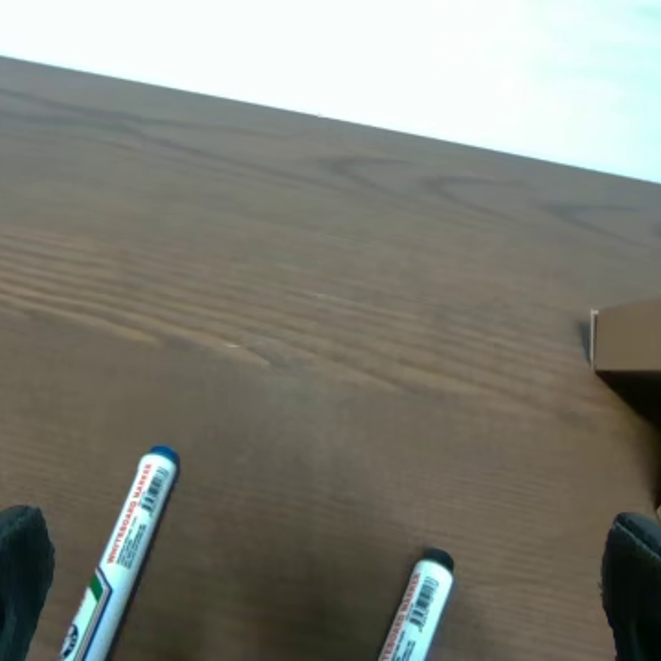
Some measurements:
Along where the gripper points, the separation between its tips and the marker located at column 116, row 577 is 83 mm.
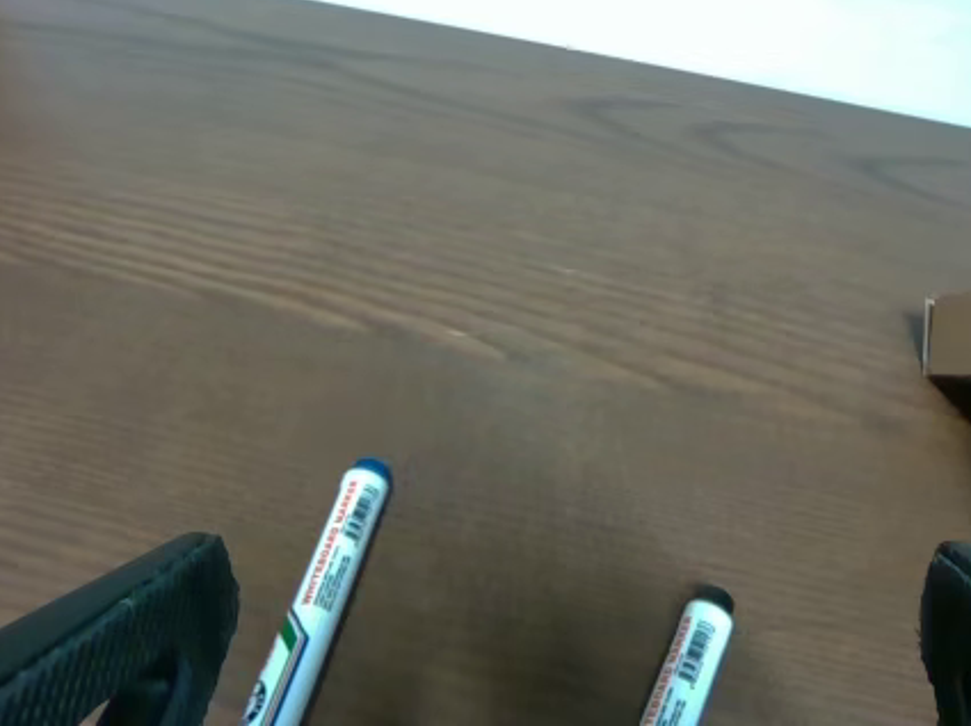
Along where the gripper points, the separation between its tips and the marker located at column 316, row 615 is 85 mm.
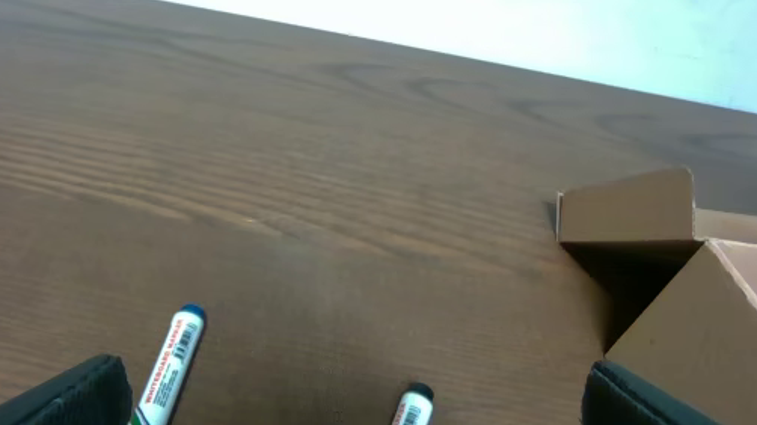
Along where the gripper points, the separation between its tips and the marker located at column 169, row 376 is 98 mm.
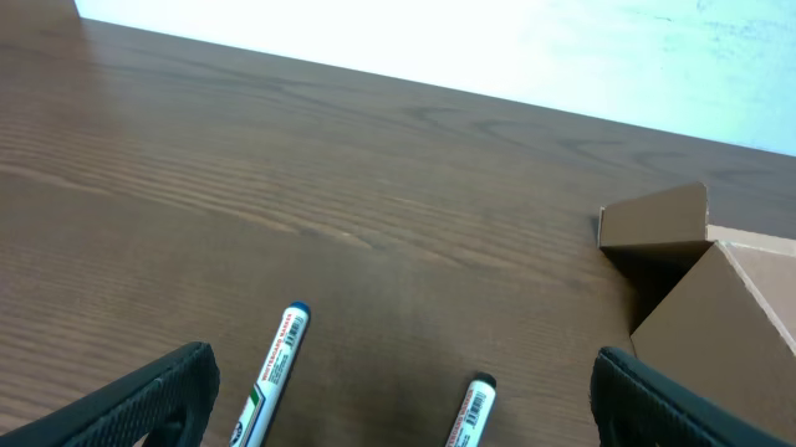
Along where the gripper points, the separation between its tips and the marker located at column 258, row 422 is 69 mm.
